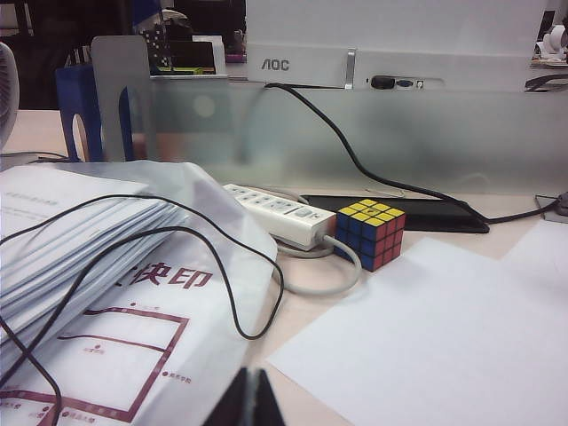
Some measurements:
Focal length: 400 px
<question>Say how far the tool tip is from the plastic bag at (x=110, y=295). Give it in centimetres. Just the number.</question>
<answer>31.5</answer>
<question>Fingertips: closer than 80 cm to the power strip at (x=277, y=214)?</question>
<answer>Yes</answer>
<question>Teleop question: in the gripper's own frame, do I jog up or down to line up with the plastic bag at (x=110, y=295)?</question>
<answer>down</answer>
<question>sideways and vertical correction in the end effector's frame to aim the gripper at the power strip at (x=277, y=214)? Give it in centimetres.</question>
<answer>1.2 left and 15.9 down</answer>
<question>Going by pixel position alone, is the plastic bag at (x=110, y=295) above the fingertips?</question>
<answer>Yes</answer>
